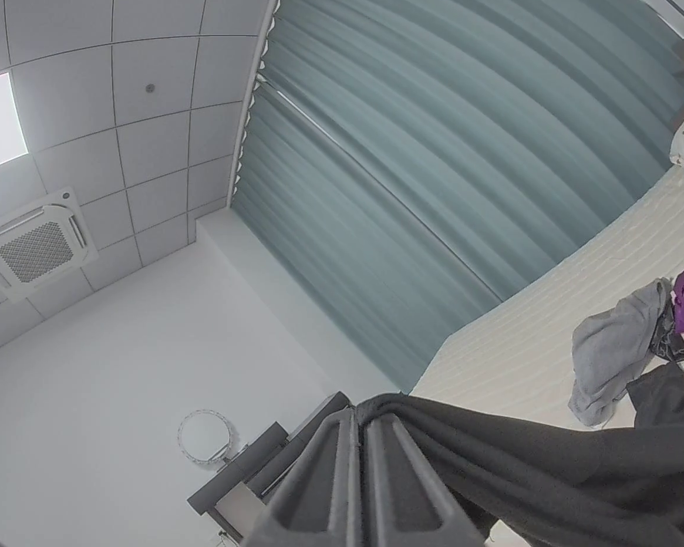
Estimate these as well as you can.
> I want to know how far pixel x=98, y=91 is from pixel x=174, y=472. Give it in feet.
9.9 feet.
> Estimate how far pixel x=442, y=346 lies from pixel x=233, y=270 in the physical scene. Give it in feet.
7.4 feet.
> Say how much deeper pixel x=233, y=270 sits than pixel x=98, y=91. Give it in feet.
5.6 feet.
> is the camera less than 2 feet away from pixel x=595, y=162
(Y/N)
N.
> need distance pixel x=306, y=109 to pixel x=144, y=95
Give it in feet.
3.9 feet.
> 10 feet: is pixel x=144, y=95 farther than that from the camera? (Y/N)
N.
